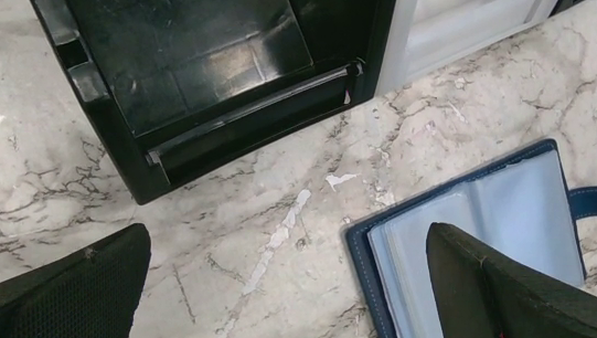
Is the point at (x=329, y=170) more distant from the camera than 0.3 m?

No

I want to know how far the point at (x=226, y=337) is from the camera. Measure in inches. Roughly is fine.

10 in

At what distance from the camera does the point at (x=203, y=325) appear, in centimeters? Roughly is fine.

24 cm

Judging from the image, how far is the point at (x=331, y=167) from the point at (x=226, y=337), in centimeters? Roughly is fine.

10 cm

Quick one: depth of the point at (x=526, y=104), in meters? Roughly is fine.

0.30 m

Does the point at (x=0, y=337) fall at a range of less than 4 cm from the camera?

No

